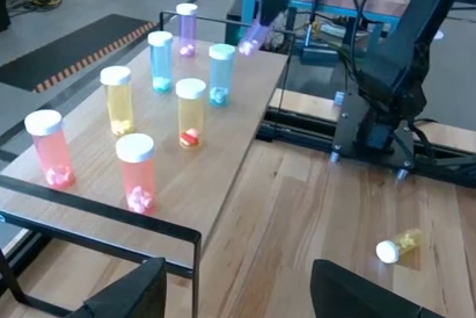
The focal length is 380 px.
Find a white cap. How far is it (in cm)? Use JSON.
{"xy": [133, 146], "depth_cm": 26.2}
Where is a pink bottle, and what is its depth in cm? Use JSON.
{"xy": [43, 121], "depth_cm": 28.0}
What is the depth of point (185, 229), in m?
0.246
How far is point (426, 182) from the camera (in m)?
0.577
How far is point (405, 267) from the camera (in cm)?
45.9
